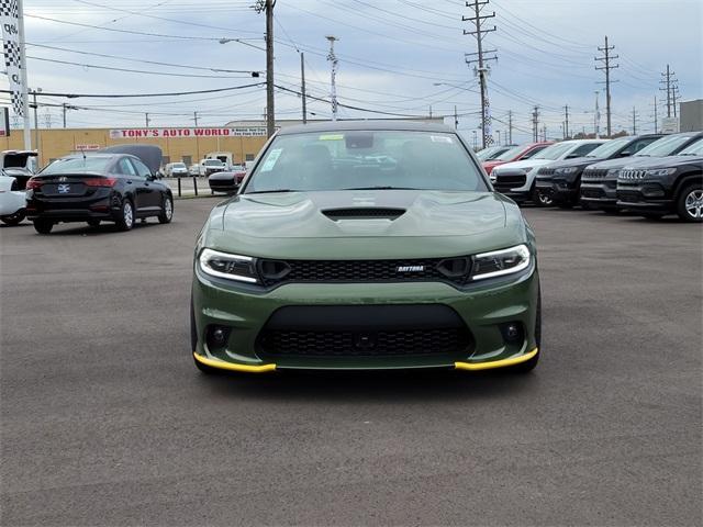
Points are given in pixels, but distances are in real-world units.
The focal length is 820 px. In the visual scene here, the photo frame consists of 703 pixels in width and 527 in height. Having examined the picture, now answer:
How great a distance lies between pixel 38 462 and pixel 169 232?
12286mm

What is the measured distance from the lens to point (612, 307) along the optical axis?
665 centimetres

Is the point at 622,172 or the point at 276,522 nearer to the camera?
the point at 276,522

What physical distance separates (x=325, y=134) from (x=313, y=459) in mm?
2957

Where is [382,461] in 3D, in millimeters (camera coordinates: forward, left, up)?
(3373, -129, -817)

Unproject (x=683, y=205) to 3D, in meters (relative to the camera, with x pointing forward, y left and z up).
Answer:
(14.47, -5.87, 1.02)

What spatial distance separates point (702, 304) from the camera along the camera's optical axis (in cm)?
673

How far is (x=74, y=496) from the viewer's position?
121 inches

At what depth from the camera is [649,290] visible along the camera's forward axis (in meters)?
7.46

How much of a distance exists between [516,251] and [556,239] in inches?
338

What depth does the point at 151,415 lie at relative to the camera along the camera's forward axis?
4.05 metres

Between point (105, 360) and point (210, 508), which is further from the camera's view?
point (105, 360)

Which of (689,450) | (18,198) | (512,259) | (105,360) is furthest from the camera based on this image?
(18,198)

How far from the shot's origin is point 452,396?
13.9ft

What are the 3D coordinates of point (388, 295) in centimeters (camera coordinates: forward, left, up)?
(388, -17, -15)

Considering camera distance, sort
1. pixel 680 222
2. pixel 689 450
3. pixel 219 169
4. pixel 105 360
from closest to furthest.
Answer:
pixel 689 450 < pixel 105 360 < pixel 680 222 < pixel 219 169

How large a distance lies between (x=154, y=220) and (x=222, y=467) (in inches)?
689

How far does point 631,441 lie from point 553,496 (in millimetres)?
746

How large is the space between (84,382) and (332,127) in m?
2.50

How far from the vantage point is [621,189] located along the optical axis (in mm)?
15109

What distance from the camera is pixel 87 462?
3.42 meters

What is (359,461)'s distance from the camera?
3.38 m

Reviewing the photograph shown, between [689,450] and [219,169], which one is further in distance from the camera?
[219,169]
